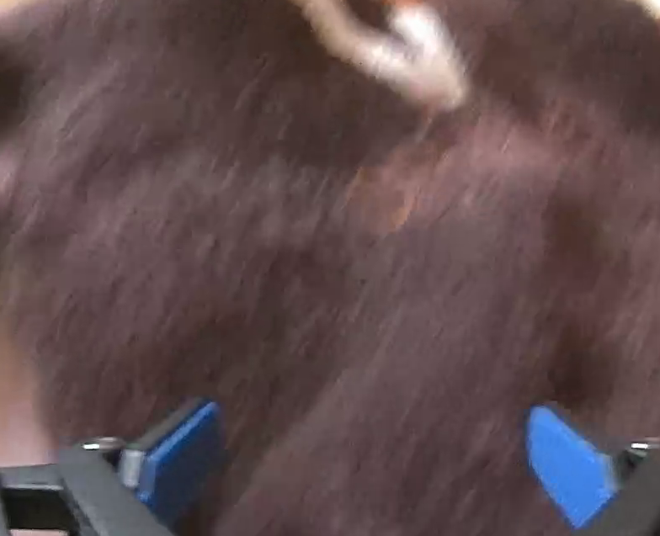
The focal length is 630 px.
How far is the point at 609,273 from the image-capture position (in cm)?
25.9

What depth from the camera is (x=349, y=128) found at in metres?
0.278

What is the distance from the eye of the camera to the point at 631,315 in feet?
0.801

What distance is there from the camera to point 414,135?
0.290 m

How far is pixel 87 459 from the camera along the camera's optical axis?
95mm

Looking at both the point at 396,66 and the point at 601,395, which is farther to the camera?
the point at 396,66

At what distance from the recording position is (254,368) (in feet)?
0.665

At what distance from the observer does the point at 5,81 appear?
0.240 meters

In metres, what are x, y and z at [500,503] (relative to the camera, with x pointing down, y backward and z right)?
(0.073, -0.181, 0.052)

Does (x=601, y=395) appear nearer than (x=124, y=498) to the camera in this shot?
No

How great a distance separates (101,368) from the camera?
191mm

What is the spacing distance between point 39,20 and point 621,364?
28.8 centimetres

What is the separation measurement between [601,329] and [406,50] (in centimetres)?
17.6

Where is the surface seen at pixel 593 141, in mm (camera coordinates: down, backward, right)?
(-71, -329, 147)

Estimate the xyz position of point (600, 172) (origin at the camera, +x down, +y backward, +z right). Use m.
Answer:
(-0.051, -0.310, 0.142)

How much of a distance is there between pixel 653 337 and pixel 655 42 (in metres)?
0.246

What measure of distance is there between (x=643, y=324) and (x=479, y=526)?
0.401 ft

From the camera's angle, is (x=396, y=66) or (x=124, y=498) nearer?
(x=124, y=498)

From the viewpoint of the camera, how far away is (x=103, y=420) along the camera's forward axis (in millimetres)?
183

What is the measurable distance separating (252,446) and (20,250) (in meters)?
0.109

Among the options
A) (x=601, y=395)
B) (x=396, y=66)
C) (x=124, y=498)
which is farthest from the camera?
(x=396, y=66)

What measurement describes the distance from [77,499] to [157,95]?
0.201 meters

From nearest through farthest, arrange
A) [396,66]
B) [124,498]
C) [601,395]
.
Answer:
[124,498] → [601,395] → [396,66]
